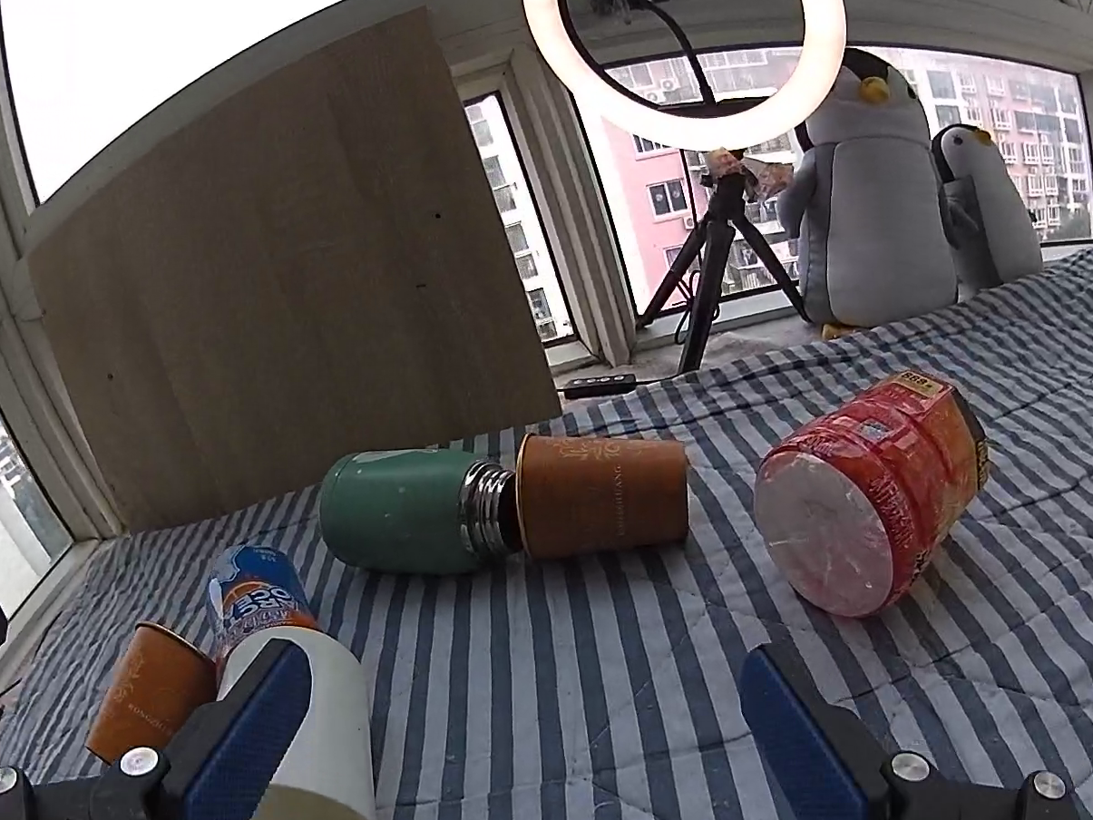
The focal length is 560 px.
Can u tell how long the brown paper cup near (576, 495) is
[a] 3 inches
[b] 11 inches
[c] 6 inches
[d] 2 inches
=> a
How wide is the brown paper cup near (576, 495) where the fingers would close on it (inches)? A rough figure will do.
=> 2 inches
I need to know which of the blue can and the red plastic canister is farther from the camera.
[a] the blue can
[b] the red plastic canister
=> a
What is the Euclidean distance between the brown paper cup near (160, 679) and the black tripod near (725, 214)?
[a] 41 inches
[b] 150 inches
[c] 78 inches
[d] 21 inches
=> d
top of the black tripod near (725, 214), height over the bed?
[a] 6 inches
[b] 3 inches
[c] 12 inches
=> a
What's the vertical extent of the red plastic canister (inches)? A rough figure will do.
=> 3 inches
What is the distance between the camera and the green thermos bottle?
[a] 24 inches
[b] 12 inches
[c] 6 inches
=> b
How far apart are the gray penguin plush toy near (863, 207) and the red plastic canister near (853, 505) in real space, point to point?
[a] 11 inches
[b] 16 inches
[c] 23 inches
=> b
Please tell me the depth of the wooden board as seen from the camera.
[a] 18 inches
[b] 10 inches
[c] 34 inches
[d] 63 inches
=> a
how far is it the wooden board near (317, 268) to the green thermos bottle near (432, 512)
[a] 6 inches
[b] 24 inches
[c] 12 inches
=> c
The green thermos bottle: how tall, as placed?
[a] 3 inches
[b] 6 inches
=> a
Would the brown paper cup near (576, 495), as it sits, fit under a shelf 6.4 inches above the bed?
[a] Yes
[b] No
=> a
